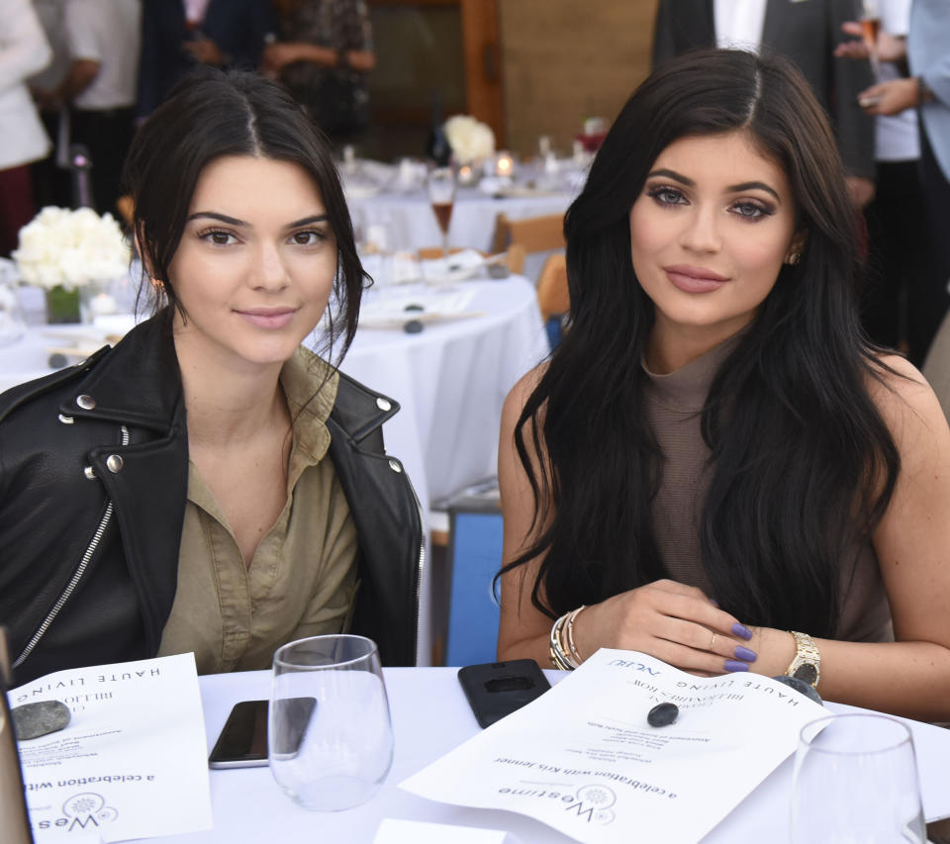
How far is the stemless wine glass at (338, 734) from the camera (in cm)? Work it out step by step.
Opposite edges: (330, 635), (331, 812)
Actual size parallel to the image plane ≈ 14.0 cm
Size in pixels = √((331 − 330)² + (812 − 635)²) = 177 px
Focal length ≈ 1160 px
Depth = focal length × actual size / size in pixels = 1160 × 14.0 / 177 = 91.8 cm
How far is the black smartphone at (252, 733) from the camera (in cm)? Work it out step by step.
Opposite edges: (210, 766), (316, 701)
Actual size parallel to the image plane ≈ 12.3 cm
Size in pixels = √((316 − 210)² + (766 − 701)²) = 124 px
Depth = focal length × actual size / size in pixels = 1160 × 12.3 / 124 = 115.1 cm
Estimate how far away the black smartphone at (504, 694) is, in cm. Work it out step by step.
Opposite edges: (467, 702), (537, 663)
Actual size parallel to the image plane ≈ 8.5 cm
Size in pixels = √((537 − 467)² + (702 − 663)²) = 80 px
Depth = focal length × actual size / size in pixels = 1160 × 8.5 / 80 = 123.2 cm
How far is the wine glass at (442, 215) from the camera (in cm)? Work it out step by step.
Opposite edges: (440, 167), (445, 254)
Actual size parallel to the image plane ≈ 26.8 cm
Size in pixels = √((445 − 440)² + (254 − 167)²) = 87 px
Depth = focal length × actual size / size in pixels = 1160 × 26.8 / 87 = 357.3 cm
